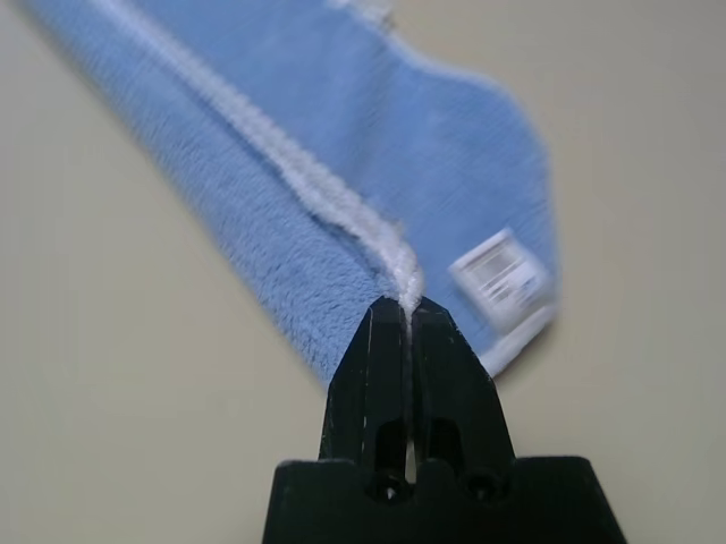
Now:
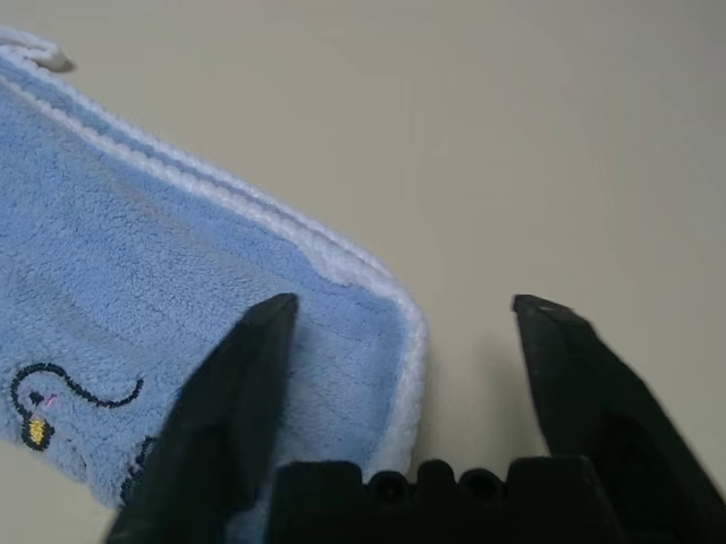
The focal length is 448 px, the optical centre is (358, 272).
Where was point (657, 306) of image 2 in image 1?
out of view
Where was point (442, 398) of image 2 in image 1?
[572, 367]
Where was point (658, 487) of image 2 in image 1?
on the gripper
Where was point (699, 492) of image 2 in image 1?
on the gripper
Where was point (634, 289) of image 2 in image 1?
out of view
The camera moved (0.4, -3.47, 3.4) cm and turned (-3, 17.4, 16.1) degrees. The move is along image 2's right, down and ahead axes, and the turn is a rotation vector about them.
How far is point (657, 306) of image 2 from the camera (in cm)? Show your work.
Match in image 1: out of view, so can't triangulate
Depth ≈ 21.4 cm
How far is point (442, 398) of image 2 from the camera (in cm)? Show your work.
Match in image 1: (572, 367)
Lens distortion: small
Without the rotation = (572, 367) rotated by (3, -17.4, -16.1) degrees = (435, 296)
Shift in y = 296 - 398 = -102 px
Pixels from centre = 296 - 272 = 24 px
Depth = (focal length * move down - pixels from centre * move ahead) / shift = (448 * (-3.47) - 24 * 3.4) / (-102) = (-1554.56 - 81.6) / (-102) = -1636.16 / (-102) = 16.0 cm
